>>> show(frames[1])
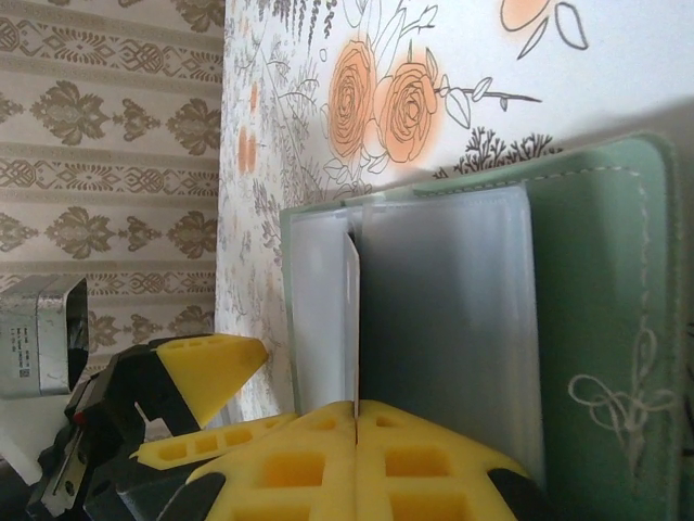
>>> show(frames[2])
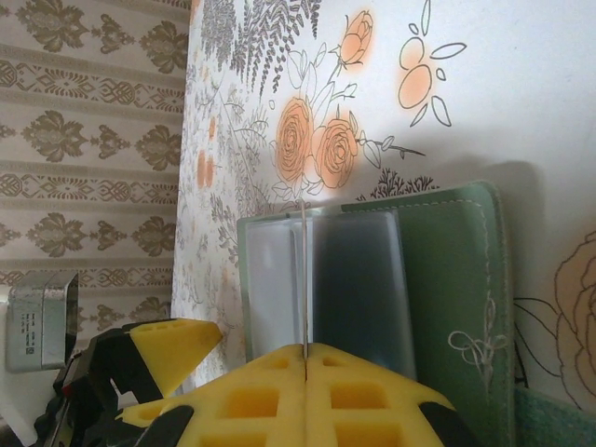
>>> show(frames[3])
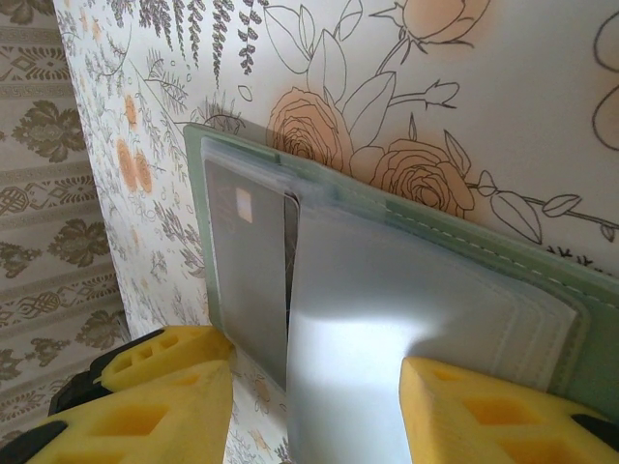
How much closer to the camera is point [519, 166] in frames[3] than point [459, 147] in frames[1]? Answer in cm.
2.5 cm
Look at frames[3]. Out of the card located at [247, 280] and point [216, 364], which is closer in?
point [216, 364]
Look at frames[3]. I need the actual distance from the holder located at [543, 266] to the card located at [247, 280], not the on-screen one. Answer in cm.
about 10.1 cm
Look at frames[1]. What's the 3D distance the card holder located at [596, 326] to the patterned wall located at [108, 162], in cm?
about 56.2 cm
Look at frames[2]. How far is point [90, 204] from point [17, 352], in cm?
about 41.5 cm
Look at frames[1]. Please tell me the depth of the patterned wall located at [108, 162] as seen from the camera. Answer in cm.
about 50.2 cm
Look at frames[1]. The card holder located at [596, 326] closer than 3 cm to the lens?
no
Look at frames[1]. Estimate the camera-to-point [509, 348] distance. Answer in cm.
about 7.5 cm
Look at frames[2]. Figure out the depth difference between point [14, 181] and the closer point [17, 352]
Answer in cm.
about 31.6 cm
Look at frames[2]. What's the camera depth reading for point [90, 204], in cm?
about 53.1 cm
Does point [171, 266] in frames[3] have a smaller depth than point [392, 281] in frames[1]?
no
